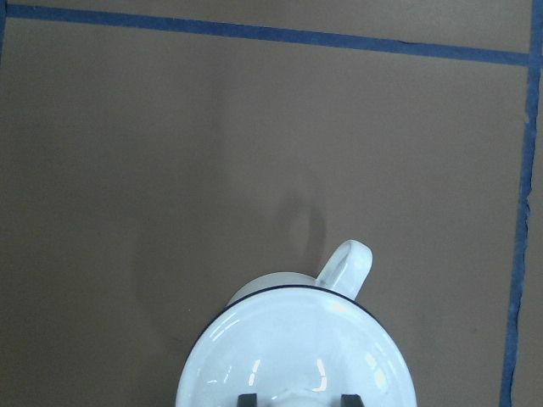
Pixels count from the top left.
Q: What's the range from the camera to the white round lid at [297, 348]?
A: 165 millimeters
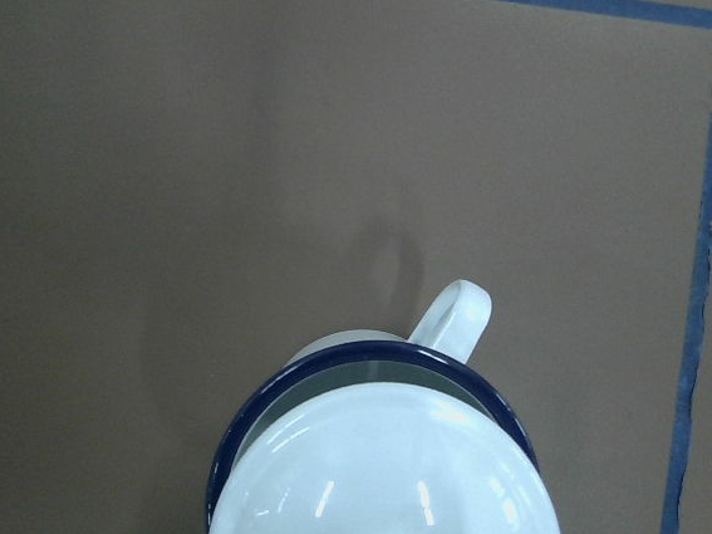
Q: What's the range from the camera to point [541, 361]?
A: 291 millimeters
